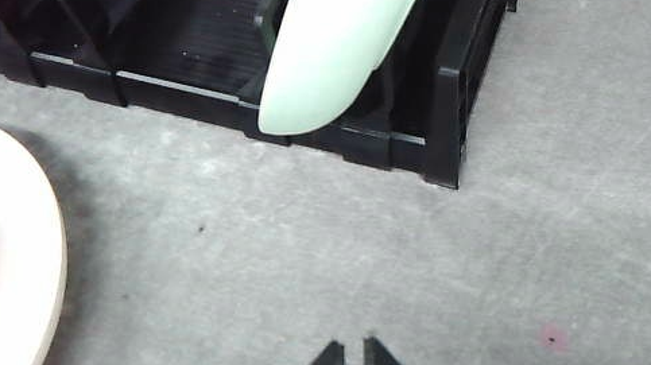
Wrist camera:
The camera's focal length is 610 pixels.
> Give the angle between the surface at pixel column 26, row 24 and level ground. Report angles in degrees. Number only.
89
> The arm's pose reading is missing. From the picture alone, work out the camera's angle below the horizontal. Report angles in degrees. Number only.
59
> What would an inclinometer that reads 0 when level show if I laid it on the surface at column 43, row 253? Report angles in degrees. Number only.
32
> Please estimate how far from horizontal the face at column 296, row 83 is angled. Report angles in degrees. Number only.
79
